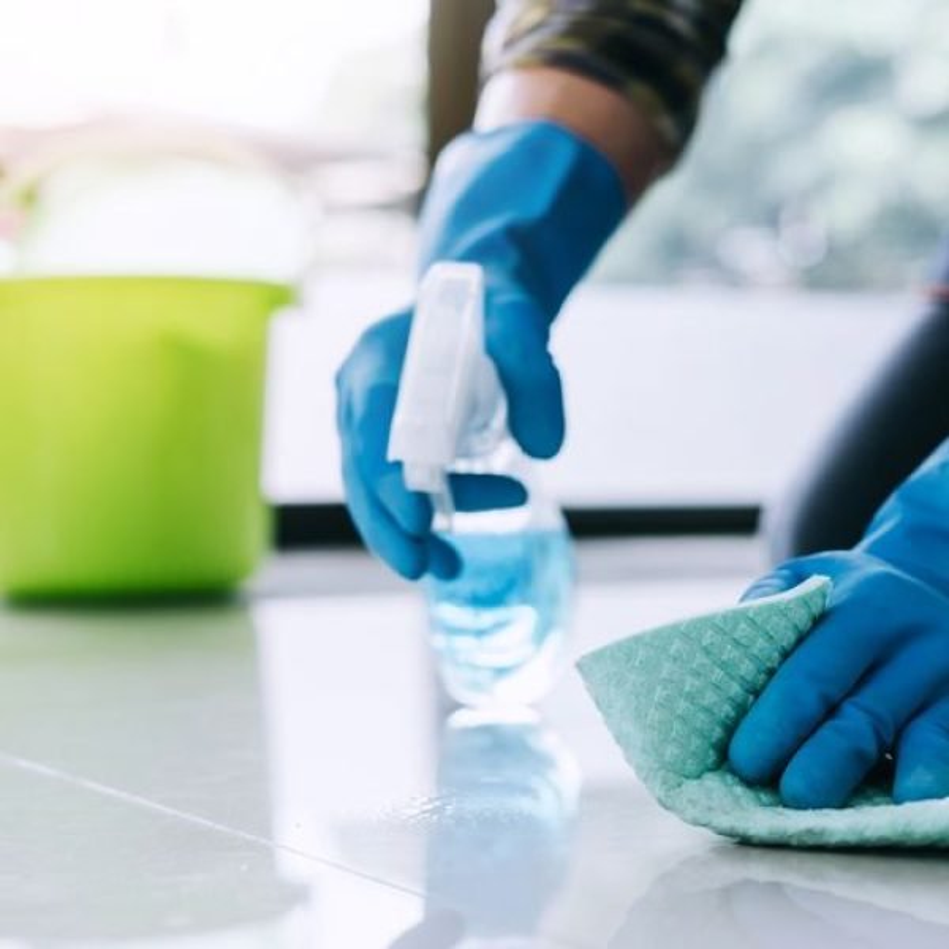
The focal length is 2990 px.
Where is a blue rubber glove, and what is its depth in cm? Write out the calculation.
Position in the image: (527, 283)
Opposite edges: (381, 555), (562, 128)
Size in the image = sqrt((562 - 381)^2 + (555 - 128)^2) = 464 px
Real size ≈ 20.7 cm
Depth = focal length * real size / size in the image = 2990 * 20.7 / 464 = 133.4 cm
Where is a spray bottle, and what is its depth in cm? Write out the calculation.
Position in the image: (491, 544)
Opposite edges: (434, 266), (519, 703)
Size in the image = sqrt((519 - 434)^2 + (703 - 266)^2) = 445 px
Real size ≈ 18.8 cm
Depth = focal length * real size / size in the image = 2990 * 18.8 / 445 = 126.3 cm
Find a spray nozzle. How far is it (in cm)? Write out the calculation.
Position in the image: (443, 380)
Opposite edges: (437, 510), (459, 266)
Size in the image = sqrt((459 - 437)^2 + (510 - 266)^2) = 245 px
Real size ≈ 9.5 cm
Depth = focal length * real size / size in the image = 2990 * 9.5 / 245 = 115.9 cm
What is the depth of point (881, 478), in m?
1.677
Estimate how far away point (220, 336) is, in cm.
181.0
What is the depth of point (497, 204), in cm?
136.8
